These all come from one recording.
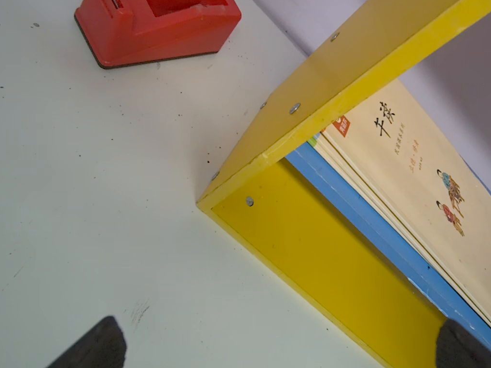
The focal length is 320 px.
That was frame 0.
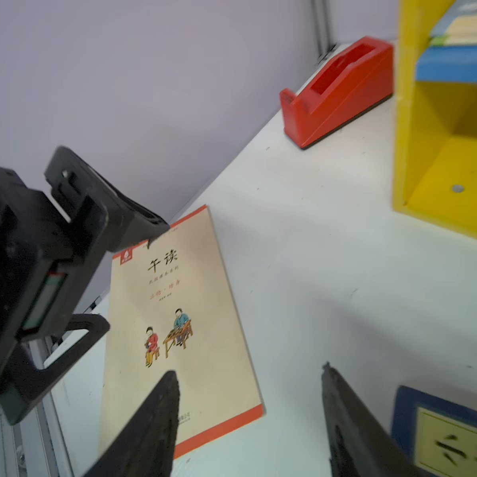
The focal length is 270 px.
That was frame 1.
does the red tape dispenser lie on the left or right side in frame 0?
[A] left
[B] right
A
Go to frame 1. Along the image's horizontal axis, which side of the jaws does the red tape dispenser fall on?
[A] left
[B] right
B
